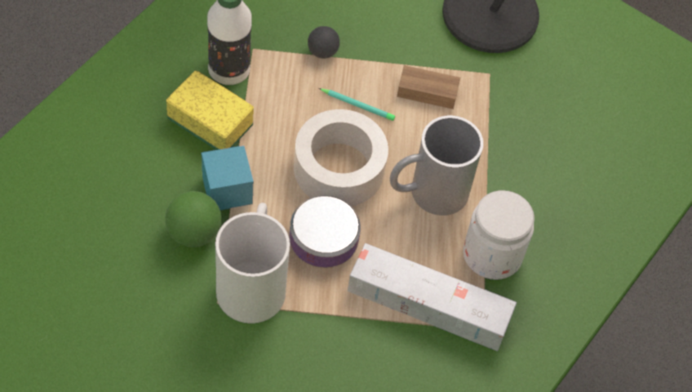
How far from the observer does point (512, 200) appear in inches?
65.18

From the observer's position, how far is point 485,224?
1.635 m

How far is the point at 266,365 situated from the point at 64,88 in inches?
18.37

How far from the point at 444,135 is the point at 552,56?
0.854 feet

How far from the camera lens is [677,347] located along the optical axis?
2.487 meters

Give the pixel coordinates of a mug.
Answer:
(437, 177)

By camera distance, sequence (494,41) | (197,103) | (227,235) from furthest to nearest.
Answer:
(494,41) → (197,103) → (227,235)

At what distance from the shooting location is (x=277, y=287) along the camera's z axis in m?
1.605

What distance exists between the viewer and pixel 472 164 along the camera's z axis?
166.8 centimetres

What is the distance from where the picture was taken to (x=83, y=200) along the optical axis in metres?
1.727

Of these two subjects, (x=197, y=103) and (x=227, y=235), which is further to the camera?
(x=197, y=103)

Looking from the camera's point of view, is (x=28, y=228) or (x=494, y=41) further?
(x=494, y=41)

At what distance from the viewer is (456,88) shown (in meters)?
1.826

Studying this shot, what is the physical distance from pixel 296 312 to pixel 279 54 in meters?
0.380

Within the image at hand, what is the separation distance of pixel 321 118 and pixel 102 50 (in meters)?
0.317

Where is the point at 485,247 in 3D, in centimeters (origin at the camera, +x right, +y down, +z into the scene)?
(16.3, 6.1, 164.9)

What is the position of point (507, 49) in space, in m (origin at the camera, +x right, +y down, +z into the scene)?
(0.216, -0.196, 1.885)

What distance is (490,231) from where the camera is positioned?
1631 millimetres
